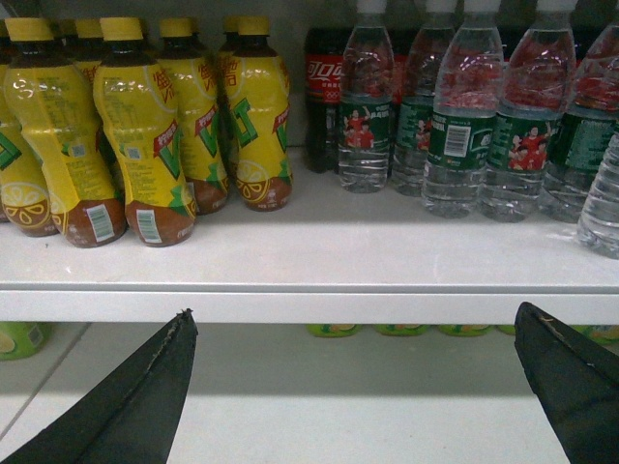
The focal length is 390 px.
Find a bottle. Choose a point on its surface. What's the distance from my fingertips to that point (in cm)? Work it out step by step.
Where the fingertips would meet: at (351, 329), depth ~ 10.0 cm
Bottle: at (469, 79), depth ~ 37.9 cm
Ahead = object depth - fingertip depth = 37.9 - 10.0 = 27.9 cm
Right of the fingertips ~ 14.0 cm
Down from the fingertips ~ -18.2 cm
Straight-line distance = sqrt(ahead**2 + right**2 + down**2) = sqrt(27.9**2 + 14.0**2 + (-18.2)**2) = 36.1 cm
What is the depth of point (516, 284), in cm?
34.4
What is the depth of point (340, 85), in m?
0.463
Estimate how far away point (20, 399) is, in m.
0.546
